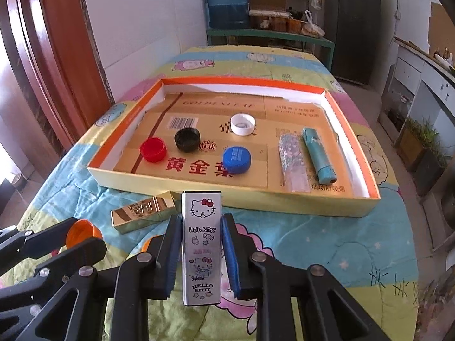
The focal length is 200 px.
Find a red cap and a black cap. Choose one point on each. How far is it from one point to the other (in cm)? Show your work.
Red cap: at (154, 150), depth ≈ 22.5 cm
Black cap: at (187, 139), depth ≈ 22.8 cm
Gap in the image plane ≈ 4.2 cm
Depth gap = 22.8 - 22.5 = 0.3 cm
Distance = √(gap in the image plane² + depth gap²) = √(4.2² + 0.3²) = 4.2 cm
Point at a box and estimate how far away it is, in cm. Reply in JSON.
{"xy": [201, 207], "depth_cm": 11.8}
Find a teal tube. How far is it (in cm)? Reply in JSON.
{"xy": [326, 176], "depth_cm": 17.1}
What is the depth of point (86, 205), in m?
0.191
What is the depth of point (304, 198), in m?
0.143
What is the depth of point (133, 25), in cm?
35.8
